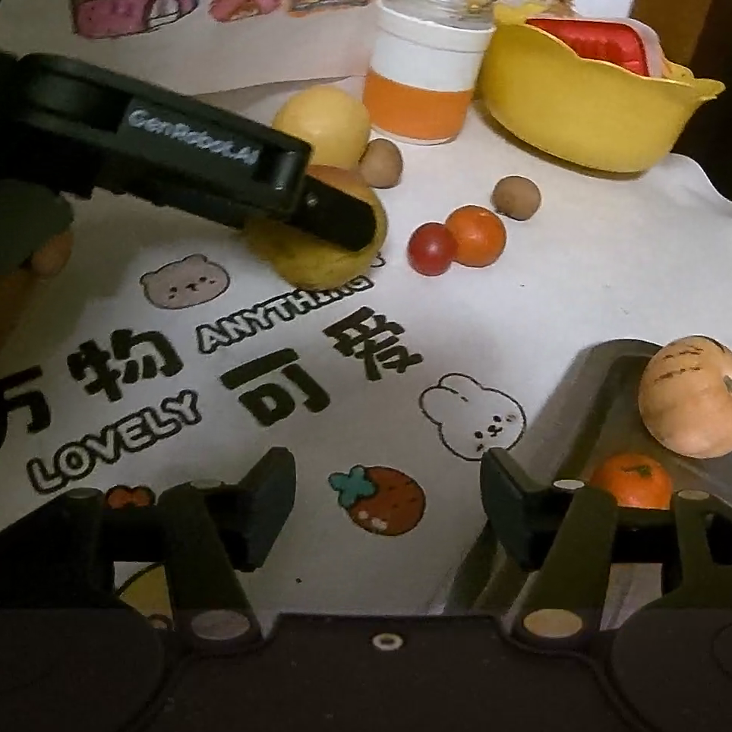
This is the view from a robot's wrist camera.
**If the yellow plastic bowl near <594, 115> had to be moved to sit on the centre marker, should it go right or left?**
left

**If the yellow plastic bowl near <594, 115> were nudged away from the picture's centre line, which way would it travel, left or right?**
right

